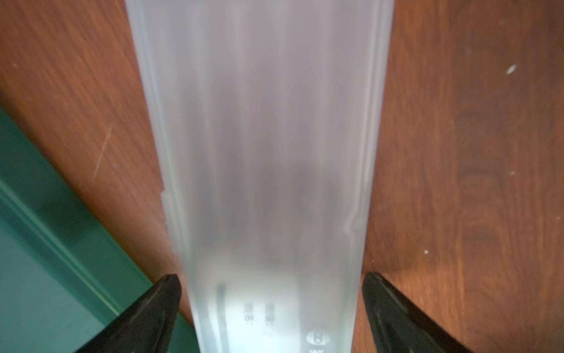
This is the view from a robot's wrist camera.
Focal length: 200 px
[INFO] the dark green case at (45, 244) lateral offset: left by 0.098 m
